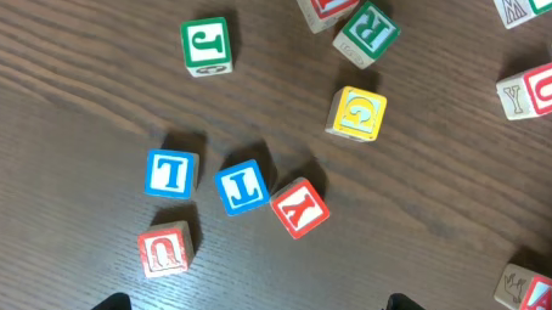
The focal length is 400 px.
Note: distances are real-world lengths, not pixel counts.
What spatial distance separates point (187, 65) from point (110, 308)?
20.2 cm

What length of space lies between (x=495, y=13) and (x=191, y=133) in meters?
0.239

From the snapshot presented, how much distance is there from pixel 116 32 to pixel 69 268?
17.8 cm

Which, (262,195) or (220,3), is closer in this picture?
(262,195)

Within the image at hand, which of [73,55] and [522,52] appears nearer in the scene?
[73,55]

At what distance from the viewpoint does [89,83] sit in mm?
284

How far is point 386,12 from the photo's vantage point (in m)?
0.297

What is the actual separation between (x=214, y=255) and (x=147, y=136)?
0.101 metres

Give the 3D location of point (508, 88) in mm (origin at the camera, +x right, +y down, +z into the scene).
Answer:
(164, -47, 289)

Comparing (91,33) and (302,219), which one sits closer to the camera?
(302,219)

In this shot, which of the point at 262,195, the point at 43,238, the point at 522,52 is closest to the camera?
the point at 262,195

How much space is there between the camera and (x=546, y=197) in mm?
305

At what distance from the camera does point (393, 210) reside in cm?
29.8

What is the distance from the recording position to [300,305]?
29.4 cm

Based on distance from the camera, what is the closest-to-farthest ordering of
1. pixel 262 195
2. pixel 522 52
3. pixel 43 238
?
1. pixel 262 195
2. pixel 43 238
3. pixel 522 52

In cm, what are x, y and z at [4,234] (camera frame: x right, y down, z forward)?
(-20.4, 5.9, 28.0)

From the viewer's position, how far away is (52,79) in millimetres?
282

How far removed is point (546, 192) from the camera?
30.5cm

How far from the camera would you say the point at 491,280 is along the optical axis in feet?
0.996

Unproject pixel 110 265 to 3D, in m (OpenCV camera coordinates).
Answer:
(-0.125, 0.083, 0.285)

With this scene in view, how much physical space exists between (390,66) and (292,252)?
155mm

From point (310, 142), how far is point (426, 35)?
115 millimetres

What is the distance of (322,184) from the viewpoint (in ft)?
0.967
